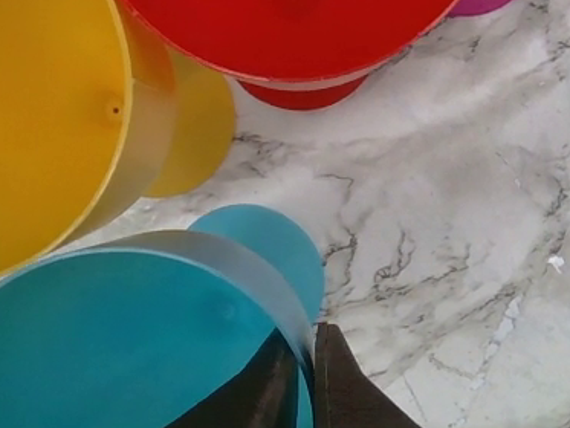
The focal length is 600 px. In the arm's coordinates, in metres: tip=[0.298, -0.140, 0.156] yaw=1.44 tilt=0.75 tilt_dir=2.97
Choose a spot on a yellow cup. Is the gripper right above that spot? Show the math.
Yellow cup: pixel (11, 103)
Going straight down, the gripper lands at: (311, 262)
Offset right in the image ≈ -0.096 m
Offset up in the image ≈ 0.063 m
Image right, in the arm's axes = (cos(yaw), sin(yaw)) = (cos(1.44), sin(1.44)) = (0.130, 0.991)
Image up, in the arm's axes = (-sin(yaw), cos(yaw)) = (-0.991, 0.130)
Move = offset right × image right + offset up × image up = -0.096 × (0.130, 0.991) + 0.063 × (-0.991, 0.130) = (-0.075, -0.087) m
Goal = tip + move = (0.298, -0.140) + (-0.075, -0.087) = (0.223, -0.227) m
Length of the move = √((-0.075)² + (-0.087)²) = 0.115 m
Lined up (within 0.02 m)? 0.115 ≥ 0.02, so no
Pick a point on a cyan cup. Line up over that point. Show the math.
Cyan cup: pixel (106, 340)
Going straight down, the gripper lands at: (311, 262)
Offset right in the image ≈ -0.057 m
Offset up in the image ≈ -0.005 m
Image right, in the arm's axes = (cos(yaw), sin(yaw)) = (cos(1.44), sin(1.44)) = (0.130, 0.991)
Image up, in the arm's axes = (-sin(yaw), cos(yaw)) = (-0.991, 0.130)
Move = offset right × image right + offset up × image up = -0.057 × (0.130, 0.991) + (-0.005) × (-0.991, 0.130) = (-0.002, -0.057) m
Goal = tip + move = (0.298, -0.140) + (-0.002, -0.057) = (0.296, -0.197) m
Length of the move = √((-0.002)² + (-0.057)²) = 0.057 m
Already lined up (within 0.02 m)? 0.057 ≥ 0.02, so no
